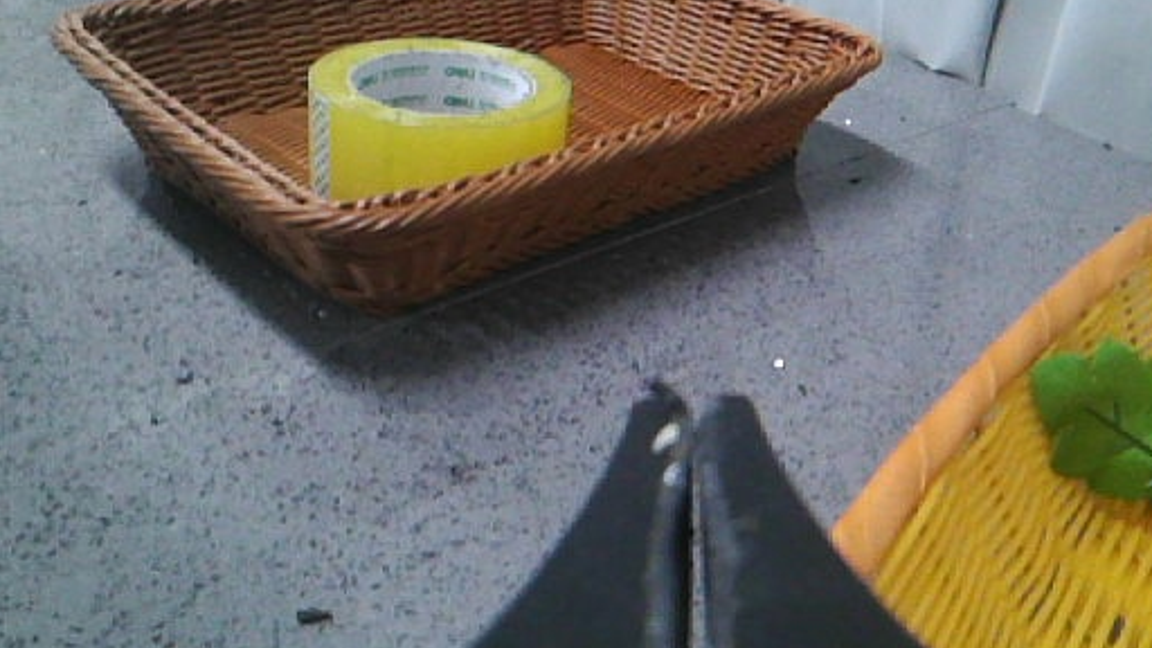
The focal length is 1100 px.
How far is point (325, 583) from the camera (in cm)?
30.3
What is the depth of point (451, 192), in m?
0.379
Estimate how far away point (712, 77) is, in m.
0.639
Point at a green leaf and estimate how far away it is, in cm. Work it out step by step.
Position in the image: (1114, 412)
Edge pixels: (1098, 350), (1137, 498)
Span in the image = sqrt((1137 - 1098)^2 + (498 - 350)^2) = 153 px
Actual span: about 4.9 cm
Depth = focal length * actual span / span in the image = 1100 * 4.9 / 153 = 35.2 cm
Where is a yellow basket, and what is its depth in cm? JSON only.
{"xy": [1058, 597], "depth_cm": 31.7}
